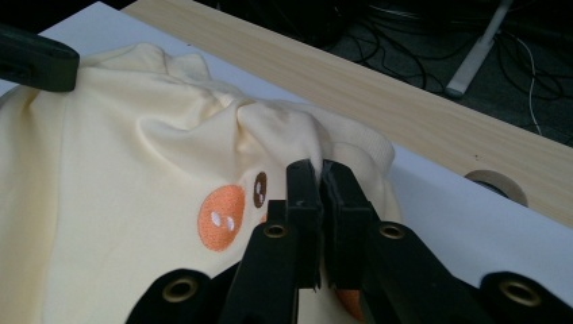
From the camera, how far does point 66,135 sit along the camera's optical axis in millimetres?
169

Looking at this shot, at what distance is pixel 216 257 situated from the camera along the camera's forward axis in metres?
0.114

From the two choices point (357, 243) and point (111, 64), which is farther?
point (111, 64)

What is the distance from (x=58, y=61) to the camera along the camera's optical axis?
0.157 meters

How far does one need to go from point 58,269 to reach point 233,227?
0.095 metres

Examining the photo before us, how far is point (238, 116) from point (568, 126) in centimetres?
142.0

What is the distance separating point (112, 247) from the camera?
0.456 ft

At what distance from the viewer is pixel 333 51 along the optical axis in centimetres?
143.9

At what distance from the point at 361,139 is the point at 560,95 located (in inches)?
57.93

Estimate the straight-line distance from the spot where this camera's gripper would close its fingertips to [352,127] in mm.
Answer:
61

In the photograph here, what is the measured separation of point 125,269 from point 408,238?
0.405 feet

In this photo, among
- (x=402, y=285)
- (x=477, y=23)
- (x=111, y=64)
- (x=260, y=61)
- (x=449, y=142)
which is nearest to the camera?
(x=402, y=285)

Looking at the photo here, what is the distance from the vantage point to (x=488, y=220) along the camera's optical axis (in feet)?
0.674

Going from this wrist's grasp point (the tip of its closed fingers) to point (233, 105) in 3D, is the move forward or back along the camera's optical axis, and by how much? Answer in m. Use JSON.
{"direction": "forward", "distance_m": 0.033}

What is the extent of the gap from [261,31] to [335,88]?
0.148 metres

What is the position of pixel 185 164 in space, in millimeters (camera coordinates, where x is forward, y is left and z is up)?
(145, 49, -1)

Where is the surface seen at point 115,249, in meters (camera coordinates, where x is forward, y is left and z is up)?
(0.138, 0.081, -0.041)

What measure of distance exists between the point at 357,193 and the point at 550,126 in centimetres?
139.9

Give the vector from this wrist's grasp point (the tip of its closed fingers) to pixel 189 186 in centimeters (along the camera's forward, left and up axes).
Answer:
(2.6, 5.4, -0.5)

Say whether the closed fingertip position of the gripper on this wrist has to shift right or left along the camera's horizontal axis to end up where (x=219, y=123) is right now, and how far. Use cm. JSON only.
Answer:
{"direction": "left", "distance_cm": 4.0}

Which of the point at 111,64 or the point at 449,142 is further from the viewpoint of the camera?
the point at 449,142

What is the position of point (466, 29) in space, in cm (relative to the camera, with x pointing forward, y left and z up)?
(140.3, -87.1, 64.1)

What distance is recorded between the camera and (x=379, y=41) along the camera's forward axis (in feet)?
4.744

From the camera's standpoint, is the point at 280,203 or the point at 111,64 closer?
the point at 280,203

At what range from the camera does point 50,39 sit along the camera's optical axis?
6.39 inches

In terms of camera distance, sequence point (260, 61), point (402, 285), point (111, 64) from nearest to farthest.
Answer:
1. point (402, 285)
2. point (111, 64)
3. point (260, 61)

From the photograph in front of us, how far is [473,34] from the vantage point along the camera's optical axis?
140.5 centimetres
